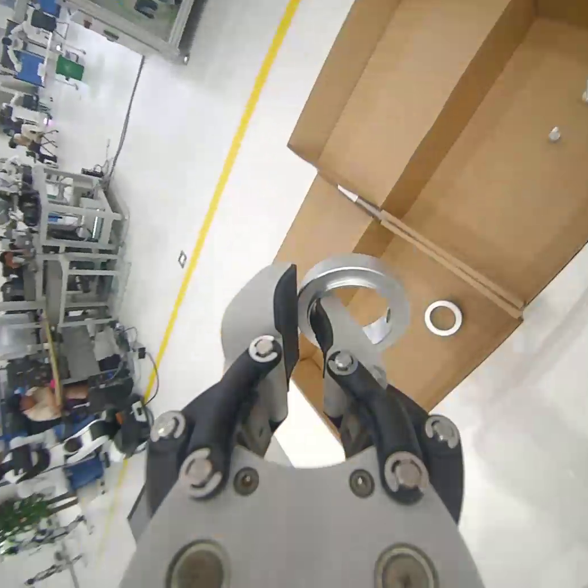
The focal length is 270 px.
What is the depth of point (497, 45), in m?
0.302
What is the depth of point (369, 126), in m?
0.425
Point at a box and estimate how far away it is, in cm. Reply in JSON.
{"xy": [438, 98], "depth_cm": 33.4}
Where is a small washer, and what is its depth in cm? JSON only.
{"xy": [451, 306], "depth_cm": 37.1}
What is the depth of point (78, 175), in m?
3.106
